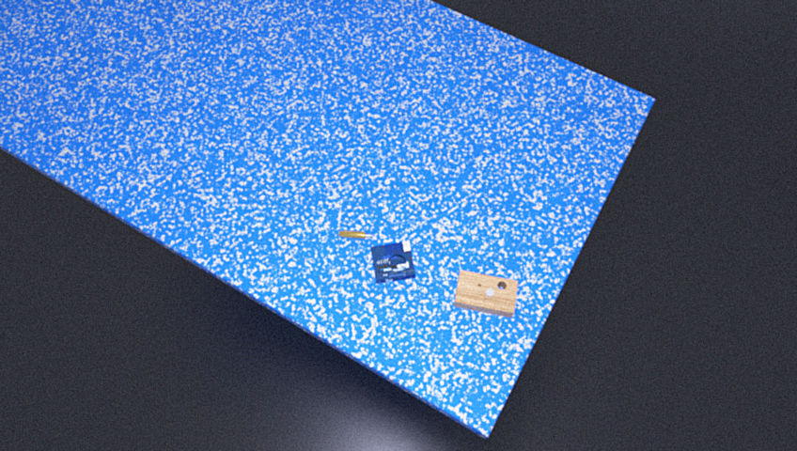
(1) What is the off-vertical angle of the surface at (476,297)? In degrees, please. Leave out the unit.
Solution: 90
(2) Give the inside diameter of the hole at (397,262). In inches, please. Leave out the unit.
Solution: 1.1
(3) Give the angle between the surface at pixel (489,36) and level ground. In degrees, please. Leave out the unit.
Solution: 0
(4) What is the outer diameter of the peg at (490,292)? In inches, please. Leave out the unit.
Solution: 0.5
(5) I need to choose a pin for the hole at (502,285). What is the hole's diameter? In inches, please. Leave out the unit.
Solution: 0.5
